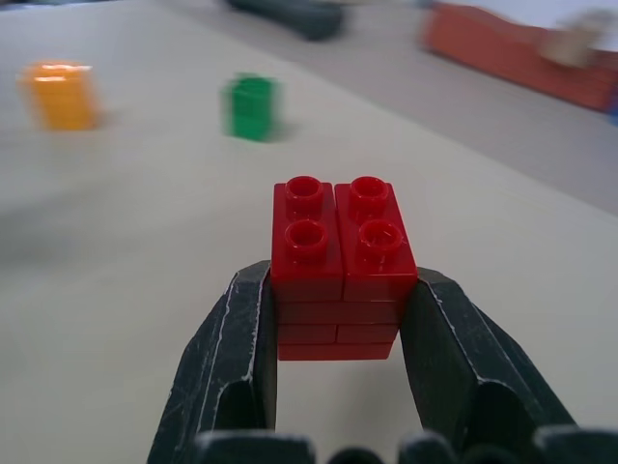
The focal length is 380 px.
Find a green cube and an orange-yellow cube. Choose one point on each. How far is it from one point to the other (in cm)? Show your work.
Green cube: pixel (249, 97), depth ≈ 27.5 cm
Orange-yellow cube: pixel (56, 84), depth ≈ 26.9 cm
Offset across the image ≈ 13.7 cm
Depth offset = 27.5 - 26.9 = 0.6 cm
Distance = sqrt(offset across the image^2 + depth offset^2) = sqrt(13.7^2 + 0.6^2) = 13.7 cm
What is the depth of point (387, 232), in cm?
8.4
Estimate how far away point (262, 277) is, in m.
0.081
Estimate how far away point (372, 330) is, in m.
0.092
